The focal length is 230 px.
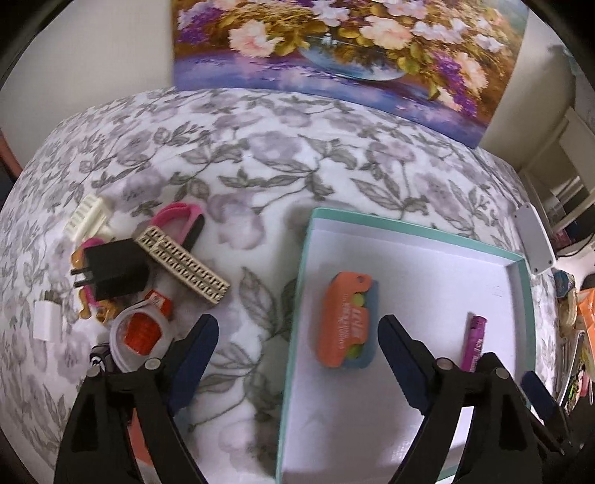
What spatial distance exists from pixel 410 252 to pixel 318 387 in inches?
5.75

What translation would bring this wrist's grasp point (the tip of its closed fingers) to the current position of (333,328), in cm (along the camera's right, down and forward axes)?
(2.5, 1.4, 1.6)

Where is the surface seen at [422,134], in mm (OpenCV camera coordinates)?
(209, -201, 299)

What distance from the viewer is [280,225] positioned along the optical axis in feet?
0.662

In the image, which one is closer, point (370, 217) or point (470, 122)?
point (370, 217)

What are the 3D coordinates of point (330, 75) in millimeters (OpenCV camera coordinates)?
(54, -286, 276)

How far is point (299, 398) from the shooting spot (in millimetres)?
144

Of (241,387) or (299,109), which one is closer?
(241,387)

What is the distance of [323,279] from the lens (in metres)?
0.184

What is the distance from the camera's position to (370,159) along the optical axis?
25.0 centimetres

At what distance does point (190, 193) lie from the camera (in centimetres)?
20.8

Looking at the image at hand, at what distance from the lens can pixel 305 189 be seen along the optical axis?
0.724 feet

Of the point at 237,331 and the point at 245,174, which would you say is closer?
the point at 237,331

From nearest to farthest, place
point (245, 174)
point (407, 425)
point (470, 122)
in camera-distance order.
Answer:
1. point (407, 425)
2. point (245, 174)
3. point (470, 122)

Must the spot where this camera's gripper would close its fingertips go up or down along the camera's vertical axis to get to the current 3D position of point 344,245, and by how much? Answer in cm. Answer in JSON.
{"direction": "up", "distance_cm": 4.4}

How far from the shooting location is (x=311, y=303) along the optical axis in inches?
6.89

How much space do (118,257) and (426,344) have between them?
26.7 centimetres

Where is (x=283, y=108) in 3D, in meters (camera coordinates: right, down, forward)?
(-0.018, -0.213, 0.281)

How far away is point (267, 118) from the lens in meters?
0.267

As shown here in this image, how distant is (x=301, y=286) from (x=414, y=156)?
0.808 feet

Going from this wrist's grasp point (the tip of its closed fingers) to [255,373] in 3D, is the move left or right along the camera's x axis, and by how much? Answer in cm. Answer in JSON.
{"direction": "left", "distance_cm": 3.0}

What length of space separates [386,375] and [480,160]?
42.8 cm

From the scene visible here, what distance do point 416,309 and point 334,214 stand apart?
0.111 meters

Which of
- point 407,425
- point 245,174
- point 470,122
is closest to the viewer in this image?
point 407,425

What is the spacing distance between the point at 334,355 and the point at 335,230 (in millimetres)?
106

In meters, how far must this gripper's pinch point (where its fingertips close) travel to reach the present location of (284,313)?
0.043

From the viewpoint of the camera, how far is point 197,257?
18.3cm
